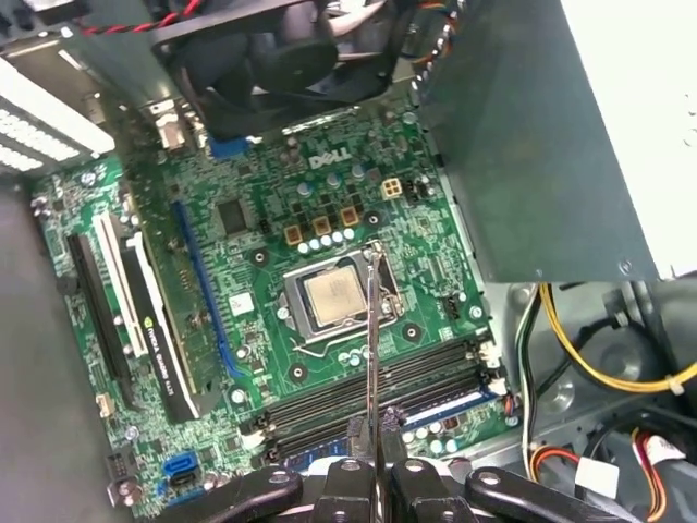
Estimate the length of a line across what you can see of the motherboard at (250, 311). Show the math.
Actual span ≈ 24.5 cm
Endpoints: (82, 356), (465, 254)
Span in the image = √((465 - 82)² + (356 - 254)²) = 396 px
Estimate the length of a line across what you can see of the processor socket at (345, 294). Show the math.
Actual span ≈ 6.8 cm
Endpoints: (290, 312), (394, 278)
Span in the image = √((394 - 290)² + (312 - 278)²) = 109 px
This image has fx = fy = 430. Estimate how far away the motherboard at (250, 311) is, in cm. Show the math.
Depth = focal length × actual span / span in the image = 430 × 24.5 / 396 = 26.6 cm
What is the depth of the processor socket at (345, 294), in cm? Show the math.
Depth = focal length × actual span / span in the image = 430 × 6.8 / 109 = 26.8 cm
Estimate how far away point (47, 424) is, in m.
0.218
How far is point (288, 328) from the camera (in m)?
0.268
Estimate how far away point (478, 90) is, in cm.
21.3
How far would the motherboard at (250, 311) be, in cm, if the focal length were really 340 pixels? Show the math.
Depth = focal length × actual span / span in the image = 340 × 24.5 / 396 = 21.0 cm
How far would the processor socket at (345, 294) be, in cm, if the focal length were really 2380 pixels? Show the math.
Depth = focal length × actual span / span in the image = 2380 × 6.8 / 109 = 148.5 cm
